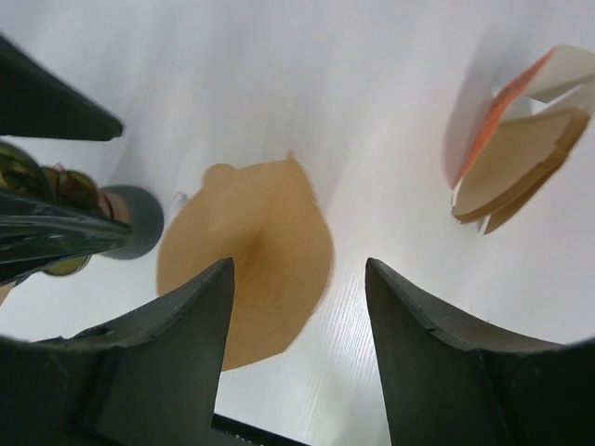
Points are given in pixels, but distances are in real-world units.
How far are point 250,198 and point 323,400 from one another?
31.6cm

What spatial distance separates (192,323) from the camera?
0.306ft

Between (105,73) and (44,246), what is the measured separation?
390 millimetres

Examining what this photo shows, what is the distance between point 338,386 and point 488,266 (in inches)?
9.13

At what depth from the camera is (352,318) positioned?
17.19 inches

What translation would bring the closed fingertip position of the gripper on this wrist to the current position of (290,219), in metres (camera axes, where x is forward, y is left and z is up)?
(0.083, 0.006, 0.020)

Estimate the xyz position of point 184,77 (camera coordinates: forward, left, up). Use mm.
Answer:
(446, 145, 182)

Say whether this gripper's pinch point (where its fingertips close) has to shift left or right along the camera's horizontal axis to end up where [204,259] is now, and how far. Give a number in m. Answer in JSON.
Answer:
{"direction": "left", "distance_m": 0.055}

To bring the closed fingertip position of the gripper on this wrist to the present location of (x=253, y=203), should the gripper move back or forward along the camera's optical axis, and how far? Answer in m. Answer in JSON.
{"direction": "forward", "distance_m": 0.078}

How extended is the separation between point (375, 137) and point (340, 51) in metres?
0.11

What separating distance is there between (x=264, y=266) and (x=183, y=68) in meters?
0.33

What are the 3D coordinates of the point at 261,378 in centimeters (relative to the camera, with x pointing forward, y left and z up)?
(43.7, 4.8, -18.5)

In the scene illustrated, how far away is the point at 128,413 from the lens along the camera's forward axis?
64 millimetres

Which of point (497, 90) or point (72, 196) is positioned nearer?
point (72, 196)

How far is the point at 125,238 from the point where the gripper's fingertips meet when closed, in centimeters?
8.0

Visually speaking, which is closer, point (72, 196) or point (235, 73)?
point (72, 196)

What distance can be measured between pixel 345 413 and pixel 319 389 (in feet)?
0.14

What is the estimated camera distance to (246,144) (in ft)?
1.45

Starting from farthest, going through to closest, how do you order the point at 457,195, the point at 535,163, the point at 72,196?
the point at 457,195 → the point at 535,163 → the point at 72,196

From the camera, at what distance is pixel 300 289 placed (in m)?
0.22

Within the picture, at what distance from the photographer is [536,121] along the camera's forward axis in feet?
1.20

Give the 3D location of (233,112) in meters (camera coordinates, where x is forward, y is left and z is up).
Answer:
(0.444, 0.083, 0.138)

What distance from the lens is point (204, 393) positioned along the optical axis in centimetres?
10.6

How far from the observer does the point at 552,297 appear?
0.43 metres

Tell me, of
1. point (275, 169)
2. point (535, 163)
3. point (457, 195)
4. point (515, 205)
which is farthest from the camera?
point (457, 195)

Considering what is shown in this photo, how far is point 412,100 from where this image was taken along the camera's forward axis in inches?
17.43

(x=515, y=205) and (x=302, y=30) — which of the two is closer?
(x=515, y=205)
